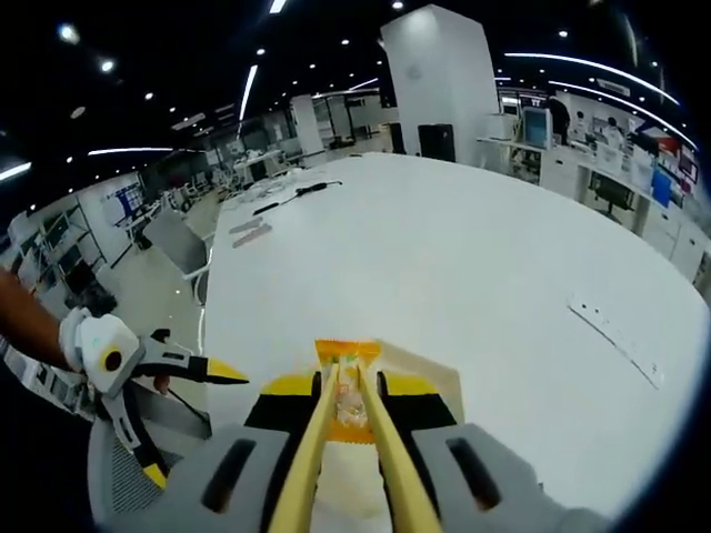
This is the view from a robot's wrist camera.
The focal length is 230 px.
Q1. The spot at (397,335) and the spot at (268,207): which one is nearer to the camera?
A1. spot at (397,335)

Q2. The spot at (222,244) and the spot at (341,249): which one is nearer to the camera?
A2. spot at (341,249)

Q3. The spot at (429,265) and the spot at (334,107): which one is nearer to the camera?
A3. spot at (429,265)

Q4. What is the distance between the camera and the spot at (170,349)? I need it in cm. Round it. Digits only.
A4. 19

